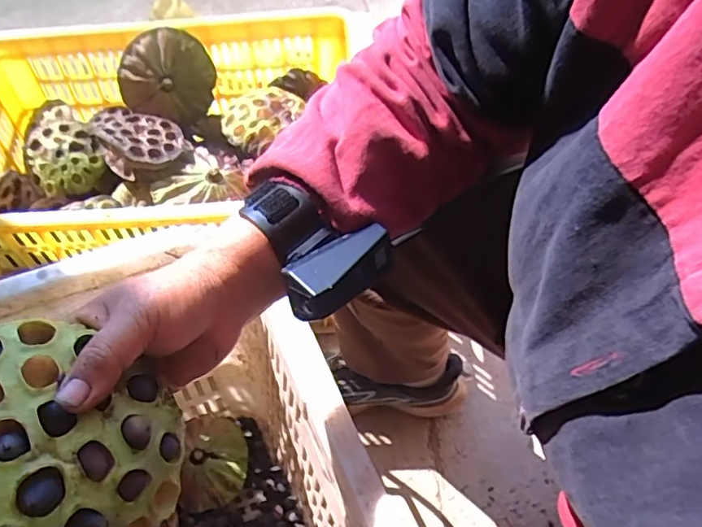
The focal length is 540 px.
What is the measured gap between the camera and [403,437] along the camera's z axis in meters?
0.765

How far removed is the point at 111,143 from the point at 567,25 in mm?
572

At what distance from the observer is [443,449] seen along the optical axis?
75.9cm

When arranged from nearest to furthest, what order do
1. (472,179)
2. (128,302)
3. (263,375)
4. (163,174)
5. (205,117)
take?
1. (128,302)
2. (472,179)
3. (263,375)
4. (163,174)
5. (205,117)

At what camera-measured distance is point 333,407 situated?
0.405 metres

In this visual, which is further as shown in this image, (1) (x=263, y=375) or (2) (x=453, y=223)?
(1) (x=263, y=375)

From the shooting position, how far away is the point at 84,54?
0.809 meters

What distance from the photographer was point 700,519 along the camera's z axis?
213mm

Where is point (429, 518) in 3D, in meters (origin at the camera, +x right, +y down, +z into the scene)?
(0.101, 0.340, 0.708)

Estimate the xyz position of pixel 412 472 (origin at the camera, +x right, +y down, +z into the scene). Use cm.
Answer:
(8.2, 29.0, 73.7)

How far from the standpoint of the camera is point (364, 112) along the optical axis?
0.339 metres

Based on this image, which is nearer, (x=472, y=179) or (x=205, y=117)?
(x=472, y=179)

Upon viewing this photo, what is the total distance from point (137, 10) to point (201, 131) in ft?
2.486

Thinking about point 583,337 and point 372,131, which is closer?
point 583,337

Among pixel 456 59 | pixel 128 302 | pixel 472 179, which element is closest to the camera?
pixel 128 302

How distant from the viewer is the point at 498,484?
2.425ft

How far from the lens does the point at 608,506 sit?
25.1 cm

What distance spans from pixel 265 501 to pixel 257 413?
0.121m

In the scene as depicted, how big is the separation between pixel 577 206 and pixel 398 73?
5.94 inches

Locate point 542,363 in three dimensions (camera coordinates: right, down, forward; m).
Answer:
(0.094, 0.052, 0.285)

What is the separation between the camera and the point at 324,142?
0.334m

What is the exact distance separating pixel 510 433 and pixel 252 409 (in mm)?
366

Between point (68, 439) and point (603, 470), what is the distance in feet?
0.820
